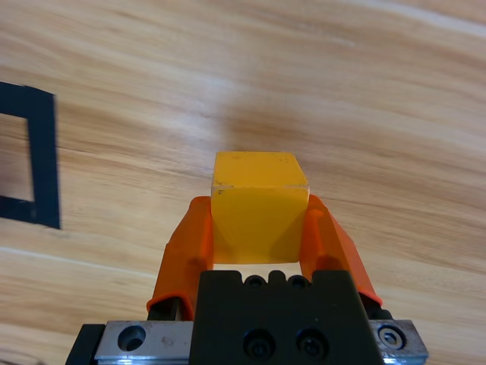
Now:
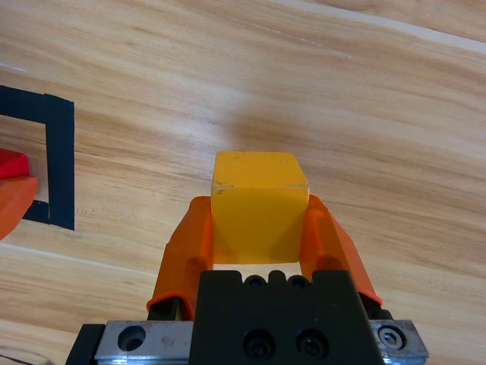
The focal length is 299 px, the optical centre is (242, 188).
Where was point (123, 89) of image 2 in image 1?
[108, 80]
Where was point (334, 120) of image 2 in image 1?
[334, 113]
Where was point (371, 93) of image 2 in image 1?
[374, 84]
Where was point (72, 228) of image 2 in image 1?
[58, 227]
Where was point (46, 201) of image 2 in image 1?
[29, 199]
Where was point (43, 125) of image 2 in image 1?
[24, 120]
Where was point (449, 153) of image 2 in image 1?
[454, 147]
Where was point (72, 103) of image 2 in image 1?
[54, 95]
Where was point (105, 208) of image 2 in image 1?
[94, 207]
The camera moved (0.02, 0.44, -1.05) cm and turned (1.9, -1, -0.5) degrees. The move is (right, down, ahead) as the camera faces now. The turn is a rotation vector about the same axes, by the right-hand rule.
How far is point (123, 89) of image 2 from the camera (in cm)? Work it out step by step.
Match in image 1: (108, 80)
Lens distortion: small
Without the rotation = (108, 80) rotated by (-1.9, 1, 0.5) degrees = (117, 91)
Disparity in x = 117 - 123 = -6 px, too small to triangulate
Depth ≈ 19.1 cm
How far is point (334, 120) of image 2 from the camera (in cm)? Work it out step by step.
Match in image 1: (334, 113)
Lens distortion: small
Without the rotation = (334, 113) rotated by (-1.9, 1, 0.5) degrees = (340, 124)
Disparity in x = 340 - 334 = 6 px, too small to triangulate
Depth ≈ 19.3 cm
